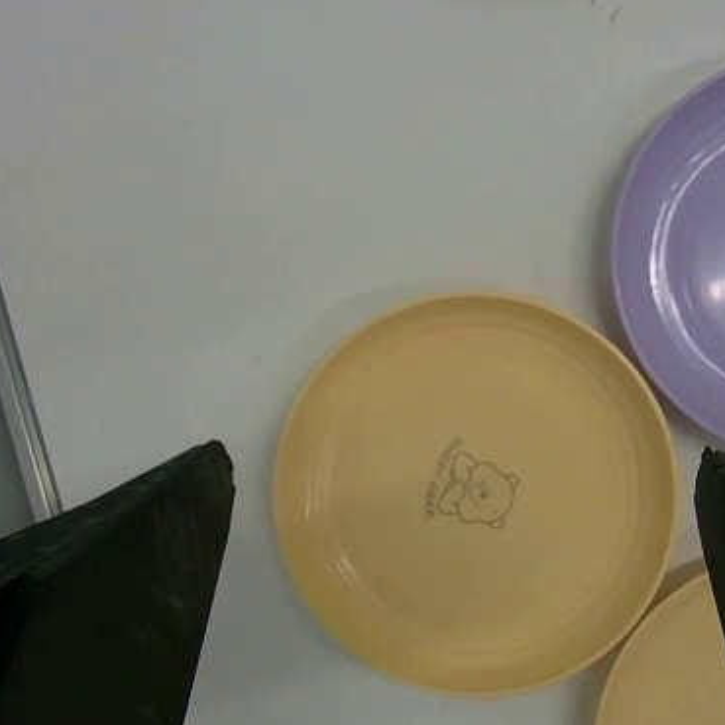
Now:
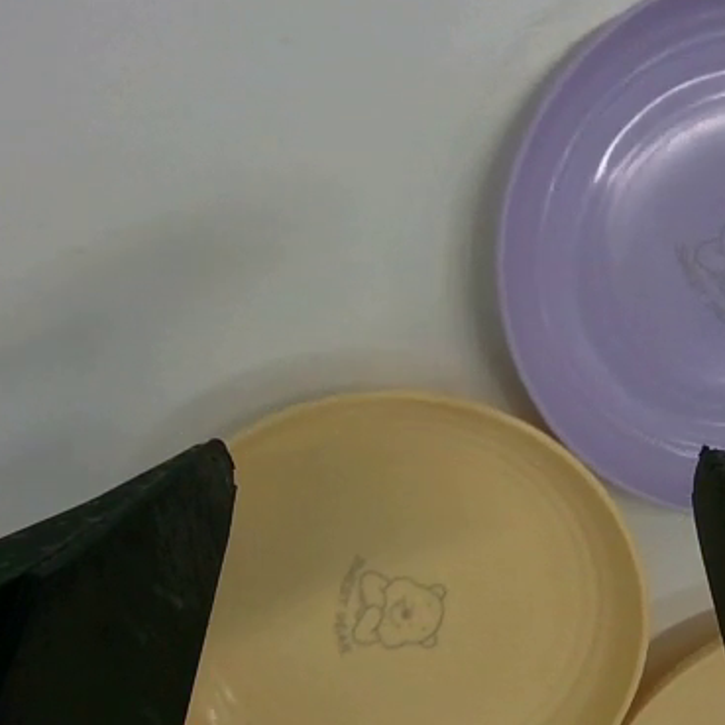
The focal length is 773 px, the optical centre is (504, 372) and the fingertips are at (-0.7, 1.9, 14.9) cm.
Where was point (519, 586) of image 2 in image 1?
[577, 488]
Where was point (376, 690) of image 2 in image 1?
[447, 556]
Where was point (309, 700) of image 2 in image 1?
[394, 553]
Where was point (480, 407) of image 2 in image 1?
[575, 320]
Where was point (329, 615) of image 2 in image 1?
[423, 483]
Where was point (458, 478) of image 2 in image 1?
[546, 385]
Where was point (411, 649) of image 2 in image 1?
[481, 526]
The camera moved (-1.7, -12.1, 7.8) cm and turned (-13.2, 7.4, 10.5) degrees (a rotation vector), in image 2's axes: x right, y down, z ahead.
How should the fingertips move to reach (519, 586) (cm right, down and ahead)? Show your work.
In image 1: (577, 488)
Lens distortion: small
Corrected for the turn = (577, 488) rotated by (13.2, -7.4, -10.5) degrees = (480, 304)
Disparity in y = 304 - 586 = -282 px
Pixels from centre = 304 - 372 = -68 px
Depth = (focal length * move down - pixels from centre * move ahead) / disparity = (773 * (-12.1) - (-68) * 7.8) / (-282) = (-9353.3 - (-530.4)) / (-282) = -8822.9 / (-282) = 31.3 cm
Right of the camera = (x - centre x) * depth / focal length = (519 - 504) * 31.3 / 773 = 0.6 cm
Down from the camera = (y - centre y) * depth / focal length = (586 - 372) * 31.3 / 773 = 8.7 cm
Offset = (right, down, depth) - fingertips = (0.6, 8.7, 31.3) - (-0.7, 1.9, 14.9) = (1.3, 6.8, 16.4) cm
Between the fingers? no
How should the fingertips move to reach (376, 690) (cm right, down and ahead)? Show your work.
In image 1: (447, 556)
Lens distortion: small
Corrected for the turn = (447, 556) rotated by (13.2, -7.4, -10.5) degrees = (367, 393)
Disparity in y = 393 - 690 = -297 px
Pixels from centre = 393 - 372 = 21 px
Depth = (focal length * move down - pixels from centre * move ahead) / disparity = (773 * (-12.1) - 21 * 7.8) / (-297) = (-9353.3 - 163.8) / (-297) = -9517.1 / (-297) = 32.0 cm
Right of the camera = (x - centre x) * depth / focal length = (376 - 504) * 32.0 / 773 = -5.3 cm
Down from the camera = (y - centre y) * depth / focal length = (690 - 372) * 32.0 / 773 = 13.2 cm
Offset = (right, down, depth) - fingertips = (-5.3, 13.2, 32.0) - (-0.7, 1.9, 14.9) = (-4.6, 11.3, 17.1) cm
Between the fingers? no
